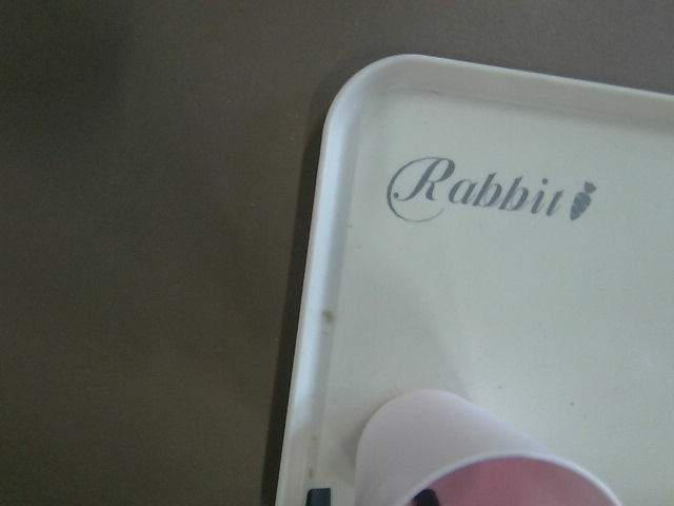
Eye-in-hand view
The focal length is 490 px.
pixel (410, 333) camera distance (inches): 8.0
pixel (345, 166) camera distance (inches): 7.8
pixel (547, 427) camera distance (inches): 8.3
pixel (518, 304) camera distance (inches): 8.1
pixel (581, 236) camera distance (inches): 8.2
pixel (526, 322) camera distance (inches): 8.2
